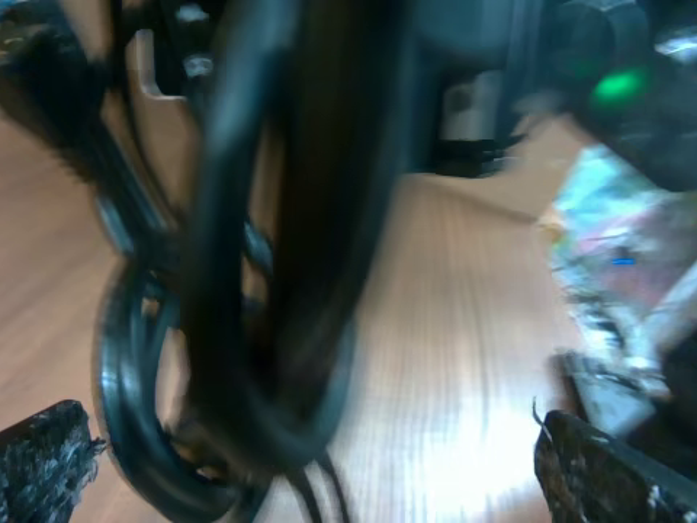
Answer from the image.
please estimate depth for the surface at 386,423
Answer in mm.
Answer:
about 394 millimeters
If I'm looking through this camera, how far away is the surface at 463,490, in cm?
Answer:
about 36.7 centimeters
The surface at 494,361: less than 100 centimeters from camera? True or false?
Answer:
true
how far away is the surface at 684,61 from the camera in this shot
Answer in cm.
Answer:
about 17.2 centimeters
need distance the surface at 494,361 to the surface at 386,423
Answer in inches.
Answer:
about 6.8 inches
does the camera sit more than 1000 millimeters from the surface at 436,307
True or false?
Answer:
false
